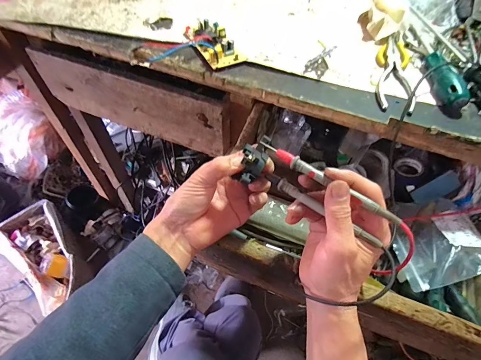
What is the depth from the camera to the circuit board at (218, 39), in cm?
42.6
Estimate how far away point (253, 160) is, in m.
0.305
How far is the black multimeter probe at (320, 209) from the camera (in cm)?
29.2
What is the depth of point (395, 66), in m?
0.404
